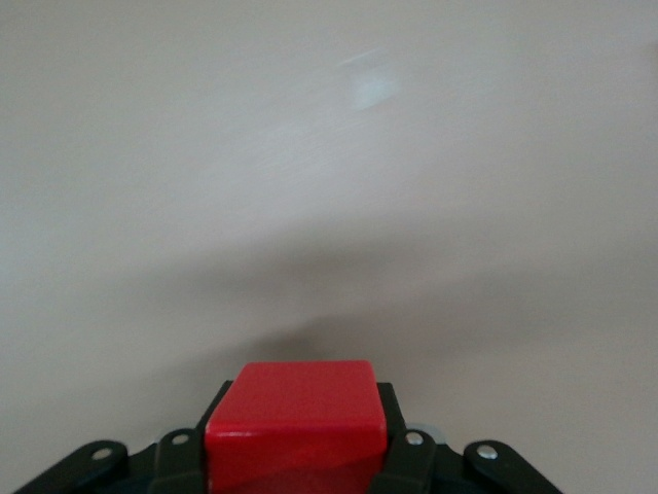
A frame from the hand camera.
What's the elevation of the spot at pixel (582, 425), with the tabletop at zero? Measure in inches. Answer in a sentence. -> It's 0.0 in up.
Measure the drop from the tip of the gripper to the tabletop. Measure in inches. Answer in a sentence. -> The drop is 3.4 in.
